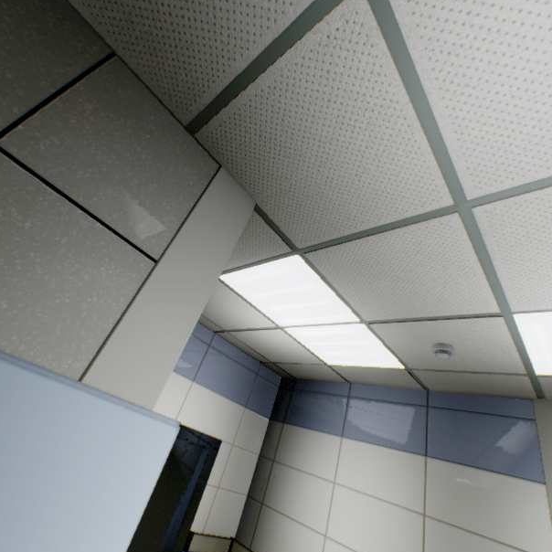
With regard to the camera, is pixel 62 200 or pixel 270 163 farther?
pixel 270 163

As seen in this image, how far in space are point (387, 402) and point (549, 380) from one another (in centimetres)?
165

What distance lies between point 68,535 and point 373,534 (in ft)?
10.8

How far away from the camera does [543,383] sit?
2.50 m

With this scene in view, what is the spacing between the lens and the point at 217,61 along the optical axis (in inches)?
46.7

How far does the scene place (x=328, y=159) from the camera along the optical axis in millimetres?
1395

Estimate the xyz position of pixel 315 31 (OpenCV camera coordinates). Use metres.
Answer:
(0.14, -0.85, 1.01)

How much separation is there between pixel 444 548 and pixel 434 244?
2827 millimetres

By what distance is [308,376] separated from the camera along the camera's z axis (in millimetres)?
4448

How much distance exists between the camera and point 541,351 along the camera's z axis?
2.13 meters

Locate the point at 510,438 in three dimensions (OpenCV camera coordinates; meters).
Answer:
(2.19, 1.51, 2.76)

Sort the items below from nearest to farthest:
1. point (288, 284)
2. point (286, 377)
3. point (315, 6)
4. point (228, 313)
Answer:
1. point (315, 6)
2. point (288, 284)
3. point (228, 313)
4. point (286, 377)

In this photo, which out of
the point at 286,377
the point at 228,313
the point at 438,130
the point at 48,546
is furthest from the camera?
the point at 286,377

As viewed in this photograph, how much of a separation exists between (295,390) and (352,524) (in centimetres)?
177

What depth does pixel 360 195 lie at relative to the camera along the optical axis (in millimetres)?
1506

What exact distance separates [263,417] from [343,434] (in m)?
1.32

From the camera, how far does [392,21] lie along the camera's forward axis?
94 centimetres

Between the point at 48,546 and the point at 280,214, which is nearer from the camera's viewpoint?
the point at 48,546

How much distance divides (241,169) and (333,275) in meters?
1.00

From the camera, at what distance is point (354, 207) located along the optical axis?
5.19 feet

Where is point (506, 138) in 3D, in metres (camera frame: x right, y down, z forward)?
(0.87, -0.52, 1.10)

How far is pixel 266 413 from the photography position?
15.1ft

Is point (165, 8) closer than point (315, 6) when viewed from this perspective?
No
